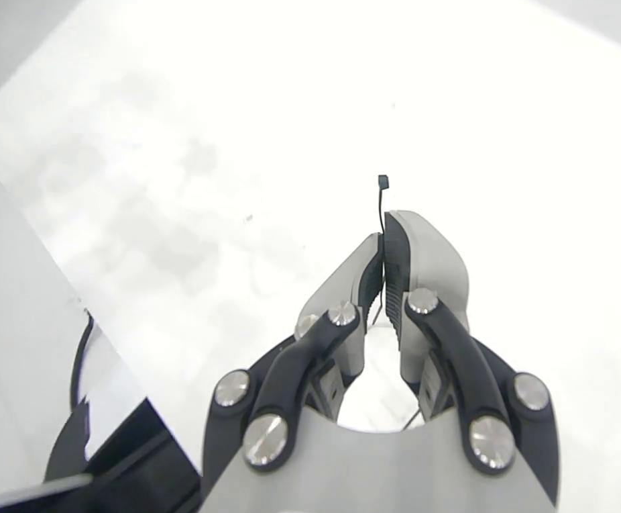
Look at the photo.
Query: does the spot at pixel (586, 493) exceed 360 millimeters in distance from the camera
True or false?
Result: false
Query: For this image, determine the depth of the spot at pixel (28, 140). Measure in mm.
Result: 525
Query: Depth of the spot at pixel (587, 464) from the viewer? Measure in mm.
Result: 210
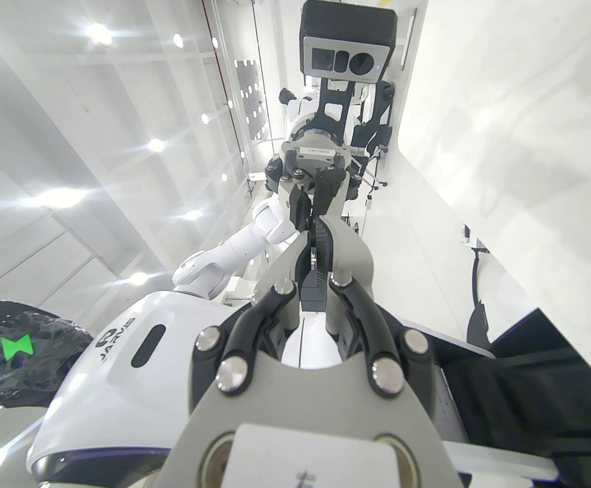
Query: does the spot at pixel (219, 462) exceed 100 millimeters in distance from the camera
True or false?
Result: false
Query: For this image, determine the depth of the spot at pixel (93, 115). Measure in mm.
Result: 3628
Query: Depth of the spot at pixel (94, 163) from the viewer? Measure in mm.
Result: 3709
